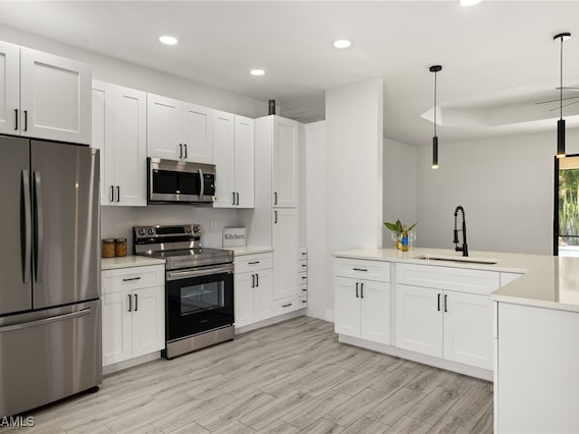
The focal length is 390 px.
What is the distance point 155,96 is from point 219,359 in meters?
2.52

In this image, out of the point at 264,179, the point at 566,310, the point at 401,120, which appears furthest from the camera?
the point at 401,120

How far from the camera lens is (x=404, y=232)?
13.2 ft

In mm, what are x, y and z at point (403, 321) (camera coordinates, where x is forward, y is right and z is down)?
(3478, 1011, 929)

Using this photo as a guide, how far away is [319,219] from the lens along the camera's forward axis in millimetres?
4909

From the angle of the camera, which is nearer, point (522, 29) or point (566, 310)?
point (566, 310)

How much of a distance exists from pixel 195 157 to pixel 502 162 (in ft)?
18.8

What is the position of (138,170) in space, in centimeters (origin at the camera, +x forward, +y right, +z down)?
(361, -139, -43)

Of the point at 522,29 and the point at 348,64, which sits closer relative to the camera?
the point at 522,29

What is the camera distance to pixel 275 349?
148 inches

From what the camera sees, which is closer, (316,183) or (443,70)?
(443,70)

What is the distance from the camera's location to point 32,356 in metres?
2.52

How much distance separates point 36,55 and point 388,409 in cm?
337

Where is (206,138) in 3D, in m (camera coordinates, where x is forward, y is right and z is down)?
(4.16, -0.88, -0.84)

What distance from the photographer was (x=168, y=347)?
3462 mm

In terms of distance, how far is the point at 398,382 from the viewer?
3.05 meters

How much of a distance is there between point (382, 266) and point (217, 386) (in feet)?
5.73

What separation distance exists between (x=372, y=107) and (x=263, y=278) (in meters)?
2.23

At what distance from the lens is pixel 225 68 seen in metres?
3.97

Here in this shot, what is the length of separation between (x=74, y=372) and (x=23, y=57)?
2.16 metres

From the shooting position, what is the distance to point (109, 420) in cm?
248

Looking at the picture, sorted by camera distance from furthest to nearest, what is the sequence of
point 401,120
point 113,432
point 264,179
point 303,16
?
point 401,120 → point 264,179 → point 303,16 → point 113,432

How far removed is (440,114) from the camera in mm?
6103
